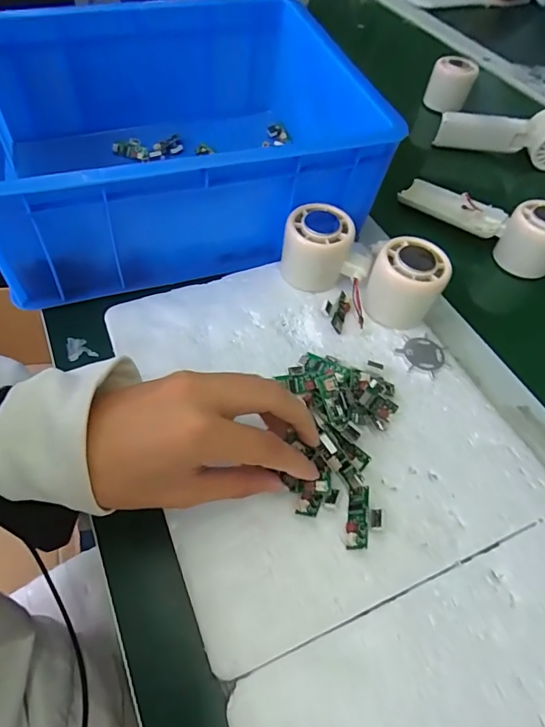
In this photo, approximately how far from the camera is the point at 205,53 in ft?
1.52

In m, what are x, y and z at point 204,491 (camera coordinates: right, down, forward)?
(-0.039, 0.071, 0.259)

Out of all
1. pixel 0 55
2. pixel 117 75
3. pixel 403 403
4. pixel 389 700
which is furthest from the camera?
pixel 117 75

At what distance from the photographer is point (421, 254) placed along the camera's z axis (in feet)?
1.19

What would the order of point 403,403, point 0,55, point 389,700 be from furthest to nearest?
point 0,55
point 403,403
point 389,700

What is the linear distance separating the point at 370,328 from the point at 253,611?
0.23 metres

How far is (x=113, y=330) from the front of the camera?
371 mm

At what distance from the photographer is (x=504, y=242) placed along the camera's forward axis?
0.46 metres

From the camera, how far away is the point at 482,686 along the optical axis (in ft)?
0.86

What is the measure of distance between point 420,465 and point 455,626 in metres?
0.09

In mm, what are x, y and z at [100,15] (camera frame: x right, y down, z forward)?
(-160, -325, 397)

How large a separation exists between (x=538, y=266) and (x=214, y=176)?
327 mm

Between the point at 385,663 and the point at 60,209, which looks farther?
the point at 60,209

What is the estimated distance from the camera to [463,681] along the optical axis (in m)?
0.26

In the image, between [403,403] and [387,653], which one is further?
[403,403]

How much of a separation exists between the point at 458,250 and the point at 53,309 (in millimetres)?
417

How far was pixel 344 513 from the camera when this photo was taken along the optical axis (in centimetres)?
30.0

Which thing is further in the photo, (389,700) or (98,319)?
(98,319)

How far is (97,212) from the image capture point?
0.32 metres

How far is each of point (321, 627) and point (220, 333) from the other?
21.3 cm

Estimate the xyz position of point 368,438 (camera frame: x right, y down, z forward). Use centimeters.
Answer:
(6.6, 5.1, 33.0)

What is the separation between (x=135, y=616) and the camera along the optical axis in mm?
329

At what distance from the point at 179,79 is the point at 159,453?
455mm
